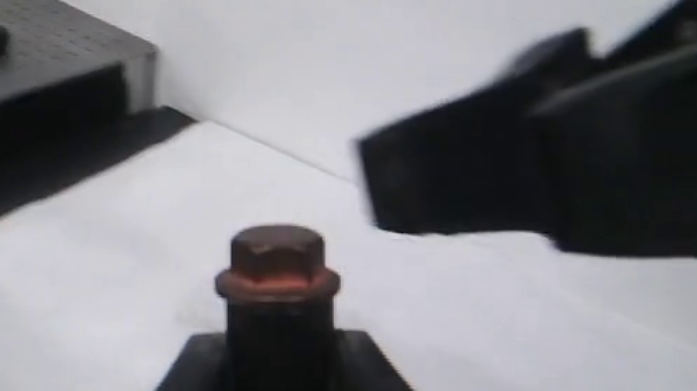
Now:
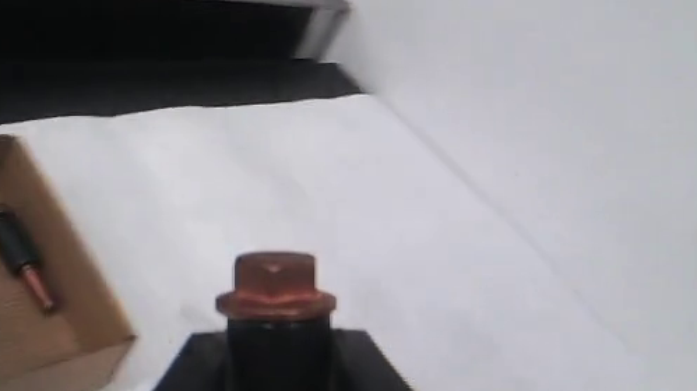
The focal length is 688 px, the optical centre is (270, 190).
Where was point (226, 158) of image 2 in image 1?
[78, 239]
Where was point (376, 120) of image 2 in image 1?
[220, 143]
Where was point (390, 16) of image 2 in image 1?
[195, 44]
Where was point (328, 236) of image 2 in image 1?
[200, 271]
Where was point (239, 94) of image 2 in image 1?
[76, 172]
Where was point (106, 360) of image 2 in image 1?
out of view
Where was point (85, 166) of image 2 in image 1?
out of view
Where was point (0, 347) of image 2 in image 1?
out of view
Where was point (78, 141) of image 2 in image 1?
out of view
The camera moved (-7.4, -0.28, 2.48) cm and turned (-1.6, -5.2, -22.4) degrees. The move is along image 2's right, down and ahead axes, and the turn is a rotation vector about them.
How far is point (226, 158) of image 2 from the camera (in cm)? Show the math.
Match in image 1: (78, 239)
Lens distortion: small
Corrected for the turn = (78, 239) rotated by (1.6, 5.2, 22.4) degrees = (142, 156)
Disparity in x = 142 − 226 = -84 px
Pixels from centre = 142 − 270 = -128 px
Depth = (focal length × move right − pixels from centre × move ahead) ÷ disparity = (688 × (-7.4) − (-128) × 2.48) ÷ (-84) = (-5091.2 − (-317.44)) ÷ (-84) = -4773.76 ÷ (-84) = 56.8 cm
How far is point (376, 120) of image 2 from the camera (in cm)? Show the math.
Match in image 1: (220, 143)
Lens distortion: small
Corrected for the turn = (220, 143) rotated by (1.6, 5.2, 22.4) degrees = (306, 121)
Disparity in x = 306 − 376 = -70 px
Pixels from centre = 306 − 270 = 36 px
Depth = (focal length × move right − pixels from centre × move ahead) ÷ disparity = (688 × (-7.4) − 36 × 2.48) ÷ (-70) = (-5091.2 − 89.28) ÷ (-70) = -5180.48 ÷ (-70) = 74.0 cm
